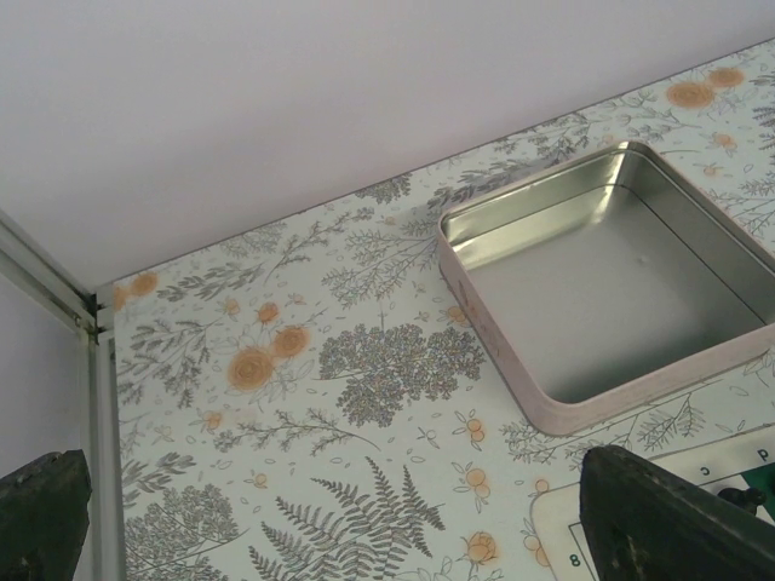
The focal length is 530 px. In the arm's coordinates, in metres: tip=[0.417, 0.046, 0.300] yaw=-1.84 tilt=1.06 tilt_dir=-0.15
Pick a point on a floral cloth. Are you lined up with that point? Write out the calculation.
Floral cloth: at (336, 456)
Where the gripper would land, going straight down: below the picture
Offset right in the picture ≈ -0.058 m
Offset up in the picture ≈ 0.096 m
Picture right, in the arm's axes = (cos(yaw), sin(yaw)) = (cos(-1.84), sin(-1.84)) = (-0.266, -0.964)
Picture up, in the arm's axes = (-sin(yaw), cos(yaw)) = (0.964, -0.266)
Move = offset right × picture right + offset up × picture up = -0.058 × (-0.266, -0.964) + 0.096 × (0.964, -0.266) = (0.108, 0.030) m
New position = tip + move = (0.417, 0.046) + (0.108, 0.030) = (0.525, 0.076) m
Length of the move = √(0.108² + 0.030²) = 0.112 m
Lined up (within 0.02 m)? 0.112 ≥ 0.02, so no
